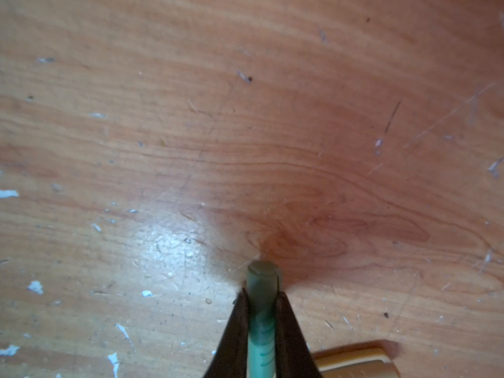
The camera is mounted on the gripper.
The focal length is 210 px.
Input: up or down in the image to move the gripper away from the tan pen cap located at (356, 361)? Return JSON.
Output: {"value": "up"}
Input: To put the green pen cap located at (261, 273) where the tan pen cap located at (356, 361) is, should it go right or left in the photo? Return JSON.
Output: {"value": "right"}
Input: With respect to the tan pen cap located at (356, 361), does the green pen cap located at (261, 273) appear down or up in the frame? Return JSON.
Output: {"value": "up"}
